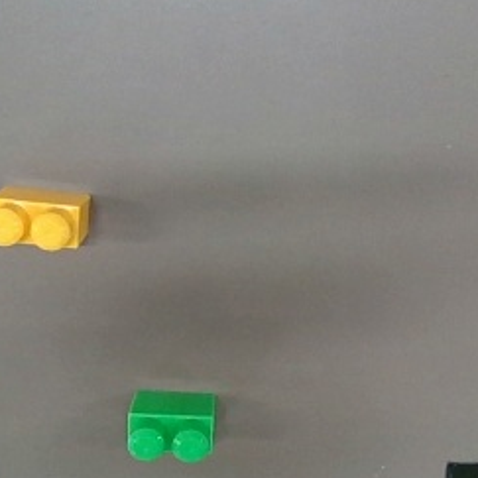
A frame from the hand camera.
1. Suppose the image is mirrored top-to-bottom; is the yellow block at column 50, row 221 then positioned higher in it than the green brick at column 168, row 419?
No
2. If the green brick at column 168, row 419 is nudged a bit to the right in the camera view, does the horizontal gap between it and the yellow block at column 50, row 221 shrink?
No
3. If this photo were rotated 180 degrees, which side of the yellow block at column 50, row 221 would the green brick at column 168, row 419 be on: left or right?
Left
